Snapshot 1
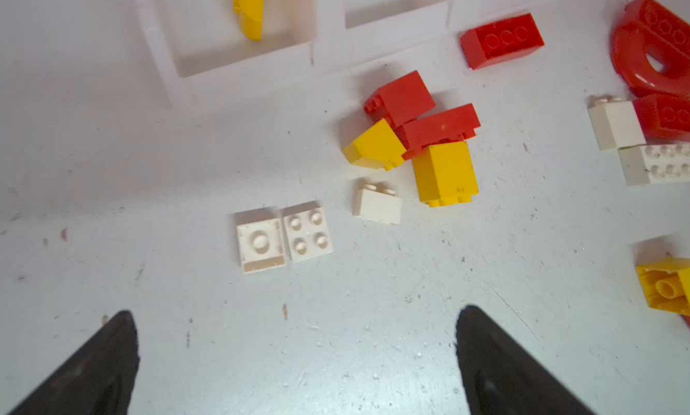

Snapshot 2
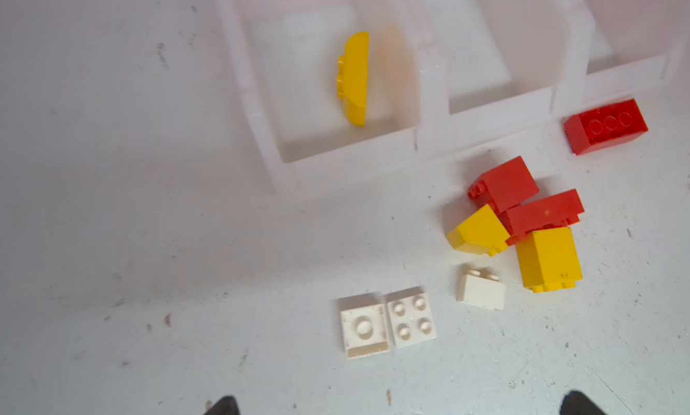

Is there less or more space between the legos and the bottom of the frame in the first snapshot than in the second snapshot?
More

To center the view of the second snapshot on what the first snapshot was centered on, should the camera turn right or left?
Right

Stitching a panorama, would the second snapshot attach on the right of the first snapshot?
No

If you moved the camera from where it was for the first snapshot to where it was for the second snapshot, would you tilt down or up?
Up

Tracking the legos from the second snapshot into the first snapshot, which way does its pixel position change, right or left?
Left

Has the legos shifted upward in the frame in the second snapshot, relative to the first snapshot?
No

